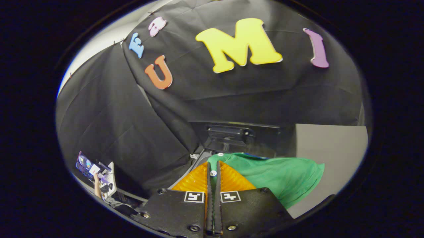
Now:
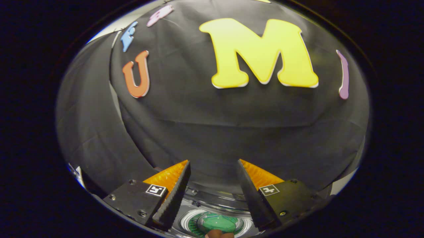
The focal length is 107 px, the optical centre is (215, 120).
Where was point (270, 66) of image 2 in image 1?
[244, 55]
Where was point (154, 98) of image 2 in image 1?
[177, 86]
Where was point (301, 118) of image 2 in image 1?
[278, 83]
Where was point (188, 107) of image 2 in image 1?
[203, 87]
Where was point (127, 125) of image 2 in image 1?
[157, 111]
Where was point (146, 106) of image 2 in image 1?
[172, 93]
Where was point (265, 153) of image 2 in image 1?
[261, 112]
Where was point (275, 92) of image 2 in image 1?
[253, 69]
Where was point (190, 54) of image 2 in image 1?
[195, 55]
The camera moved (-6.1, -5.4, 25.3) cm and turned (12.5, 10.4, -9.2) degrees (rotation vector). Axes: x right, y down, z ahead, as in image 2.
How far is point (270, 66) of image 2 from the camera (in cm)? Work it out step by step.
Match in image 1: (244, 55)
Lens distortion: too large to triangulate
Depth by eye ≈ 26.4 cm
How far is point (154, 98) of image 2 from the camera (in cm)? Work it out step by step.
Match in image 1: (177, 86)
Lens distortion: too large to triangulate
Depth by eye ≈ 49.3 cm
